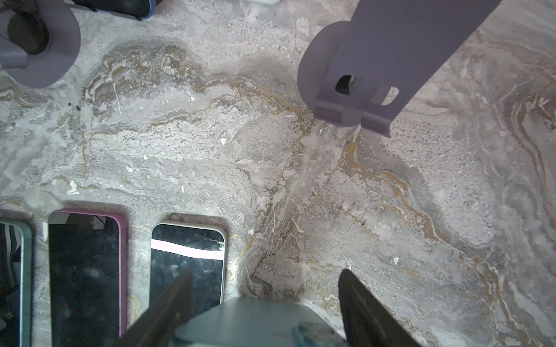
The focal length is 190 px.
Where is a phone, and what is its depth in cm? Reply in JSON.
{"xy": [85, 234], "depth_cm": 18.3}
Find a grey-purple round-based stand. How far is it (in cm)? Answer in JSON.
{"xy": [47, 66], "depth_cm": 18.3}
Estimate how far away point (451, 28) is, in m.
0.095
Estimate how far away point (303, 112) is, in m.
0.181
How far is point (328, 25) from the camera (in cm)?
17.5
